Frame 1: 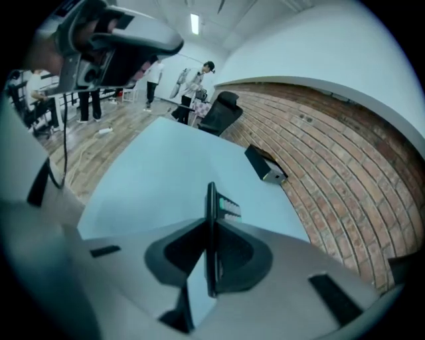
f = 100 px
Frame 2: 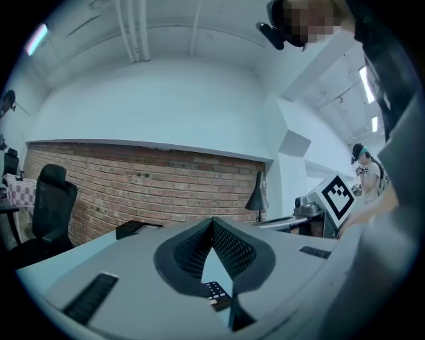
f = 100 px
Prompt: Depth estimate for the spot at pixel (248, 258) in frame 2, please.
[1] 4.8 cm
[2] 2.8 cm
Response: 1

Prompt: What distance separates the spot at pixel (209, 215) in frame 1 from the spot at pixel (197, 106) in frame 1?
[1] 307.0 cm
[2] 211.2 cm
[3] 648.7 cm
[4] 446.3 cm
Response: 2

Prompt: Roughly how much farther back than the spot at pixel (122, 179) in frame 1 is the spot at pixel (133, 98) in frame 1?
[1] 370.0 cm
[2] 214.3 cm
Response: 2

